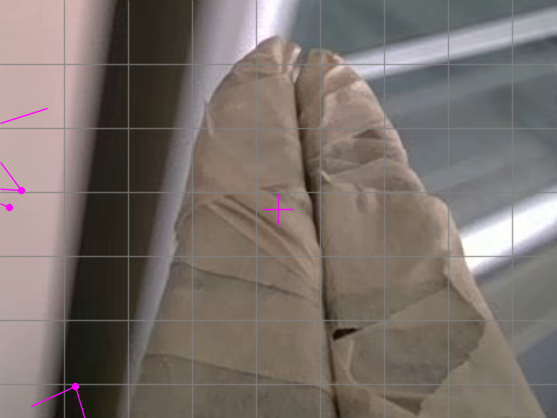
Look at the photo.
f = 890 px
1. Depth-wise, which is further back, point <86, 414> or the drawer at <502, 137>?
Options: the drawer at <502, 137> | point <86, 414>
the drawer at <502, 137>
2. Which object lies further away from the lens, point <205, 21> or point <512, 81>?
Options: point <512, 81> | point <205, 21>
point <512, 81>
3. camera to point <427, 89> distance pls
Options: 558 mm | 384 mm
558 mm
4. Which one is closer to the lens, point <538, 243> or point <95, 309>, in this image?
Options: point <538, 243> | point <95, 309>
point <95, 309>
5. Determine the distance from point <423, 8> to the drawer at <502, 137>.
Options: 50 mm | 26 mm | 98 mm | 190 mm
190 mm
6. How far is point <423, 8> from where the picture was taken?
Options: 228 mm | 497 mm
497 mm
